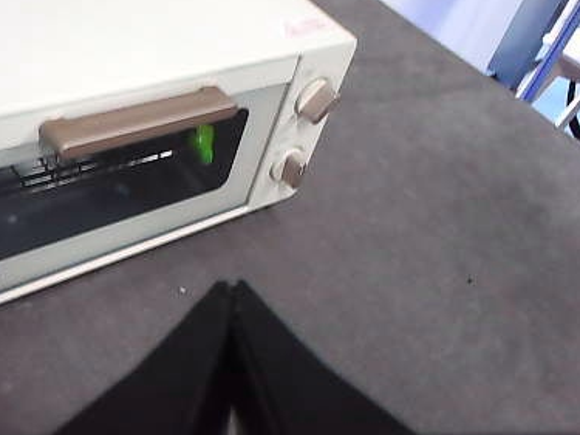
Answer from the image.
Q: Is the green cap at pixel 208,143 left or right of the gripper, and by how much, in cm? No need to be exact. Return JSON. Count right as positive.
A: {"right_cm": -2}
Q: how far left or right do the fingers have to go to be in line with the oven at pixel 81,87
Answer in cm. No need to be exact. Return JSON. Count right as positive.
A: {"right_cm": -9}
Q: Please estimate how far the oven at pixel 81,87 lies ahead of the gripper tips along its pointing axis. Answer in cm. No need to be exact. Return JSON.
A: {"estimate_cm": 31}
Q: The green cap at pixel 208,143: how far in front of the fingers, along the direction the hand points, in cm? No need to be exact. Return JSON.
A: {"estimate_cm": 42}
